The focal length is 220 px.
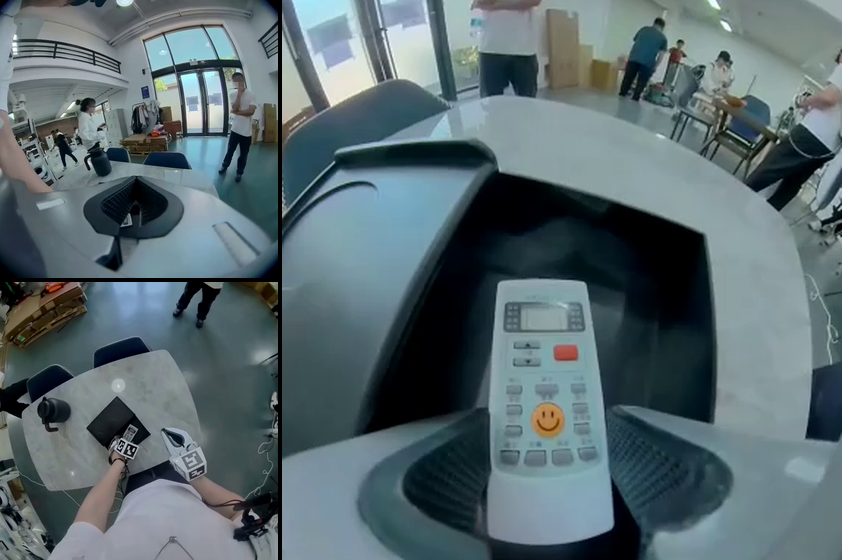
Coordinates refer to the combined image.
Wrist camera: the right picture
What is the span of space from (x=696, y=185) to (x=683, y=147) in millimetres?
129

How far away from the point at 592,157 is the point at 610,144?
5.9cm

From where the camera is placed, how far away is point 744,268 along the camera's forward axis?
188 mm

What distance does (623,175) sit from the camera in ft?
0.796

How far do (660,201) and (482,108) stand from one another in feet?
1.212

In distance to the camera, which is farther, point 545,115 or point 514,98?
point 514,98

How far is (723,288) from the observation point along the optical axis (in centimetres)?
17.0

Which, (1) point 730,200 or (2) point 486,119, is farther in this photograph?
(2) point 486,119

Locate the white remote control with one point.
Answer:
[543, 393]

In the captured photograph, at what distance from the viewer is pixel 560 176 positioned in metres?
0.226

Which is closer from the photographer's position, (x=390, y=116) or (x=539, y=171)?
(x=539, y=171)

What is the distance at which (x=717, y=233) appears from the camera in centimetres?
20.9

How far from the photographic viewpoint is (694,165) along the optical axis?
0.970 ft

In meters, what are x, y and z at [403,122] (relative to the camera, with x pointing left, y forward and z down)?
(0.283, 0.305, -0.299)

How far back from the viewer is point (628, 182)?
23.6 cm

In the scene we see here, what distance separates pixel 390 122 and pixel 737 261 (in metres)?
0.555

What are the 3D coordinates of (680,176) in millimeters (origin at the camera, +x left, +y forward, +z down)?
(-155, 264, -137)

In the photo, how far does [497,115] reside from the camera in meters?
0.325
